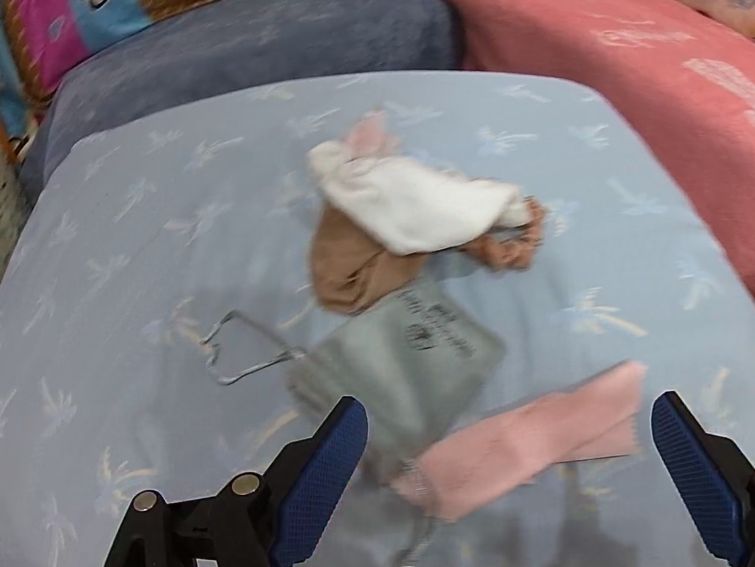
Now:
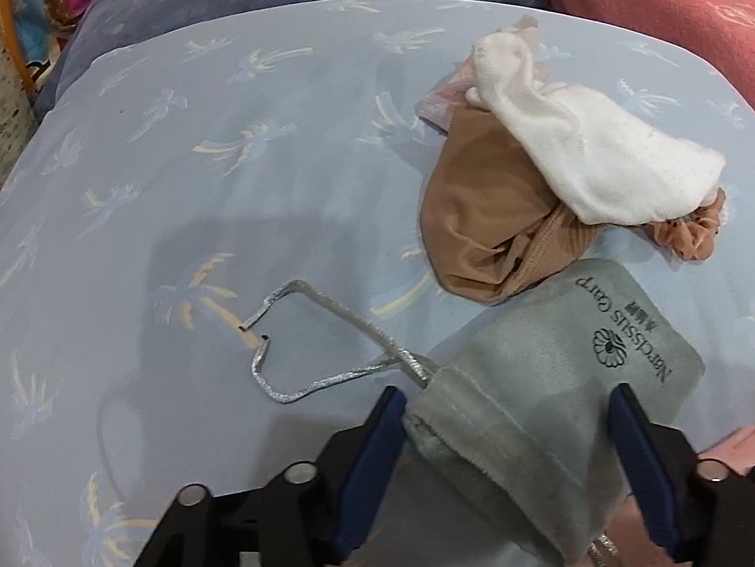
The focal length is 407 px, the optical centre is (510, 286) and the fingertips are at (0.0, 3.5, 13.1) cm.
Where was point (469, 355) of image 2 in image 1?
[324, 346]
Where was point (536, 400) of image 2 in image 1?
[367, 374]
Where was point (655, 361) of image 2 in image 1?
[460, 343]
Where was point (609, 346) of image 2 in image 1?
[419, 335]
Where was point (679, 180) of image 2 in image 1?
[465, 213]
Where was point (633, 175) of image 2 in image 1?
[426, 217]
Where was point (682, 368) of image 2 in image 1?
[485, 348]
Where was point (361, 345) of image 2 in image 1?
[273, 346]
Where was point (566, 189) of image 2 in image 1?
[379, 235]
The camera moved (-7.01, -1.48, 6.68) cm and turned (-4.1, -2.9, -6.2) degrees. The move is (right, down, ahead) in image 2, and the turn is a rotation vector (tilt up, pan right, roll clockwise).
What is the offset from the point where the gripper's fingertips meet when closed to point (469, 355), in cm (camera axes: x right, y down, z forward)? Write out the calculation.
In image 1: (324, 346)
Lens distortion: too large to triangulate
Estimated depth ≈ 12.0 cm
Right of the camera = (x − centre x) × depth / focal length = (469 − 510) × 12.0 / 407 = -1.2 cm
Down from the camera = (y − centre y) × depth / focal length = (355 − 286) × 12.0 / 407 = 2.0 cm
From the fingertips = (right, down, depth) − fingertips = (-1.2, 2.0, 12.0) − (0.0, 3.5, 13.1) = (-1.2, -1.5, -1.1) cm
Between the fingers? maybe
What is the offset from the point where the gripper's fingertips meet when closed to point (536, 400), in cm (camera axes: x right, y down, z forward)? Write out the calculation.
In image 1: (367, 374)
Lens distortion: too large to triangulate
Estimated depth ≈ 11.5 cm
Right of the camera = (x − centre x) × depth / focal length = (536 − 510) × 11.5 / 407 = 0.7 cm
Down from the camera = (y − centre y) × depth / focal length = (400 − 286) × 11.5 / 407 = 3.2 cm
From the fingertips = (right, down, depth) − fingertips = (0.7, 3.2, 11.5) − (0.0, 3.5, 13.1) = (0.7, -0.3, -1.6) cm
Between the fingers? yes
